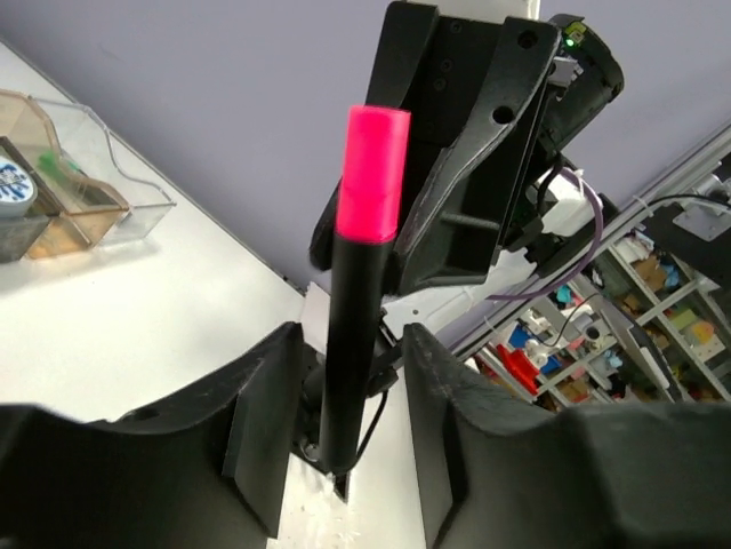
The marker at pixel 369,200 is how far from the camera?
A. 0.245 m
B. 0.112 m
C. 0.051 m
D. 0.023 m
B. 0.112 m
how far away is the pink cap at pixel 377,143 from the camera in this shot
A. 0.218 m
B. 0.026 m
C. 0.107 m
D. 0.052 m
C. 0.107 m
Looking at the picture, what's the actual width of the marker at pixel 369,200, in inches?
0.6 in
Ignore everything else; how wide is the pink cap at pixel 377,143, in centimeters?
1.5 cm
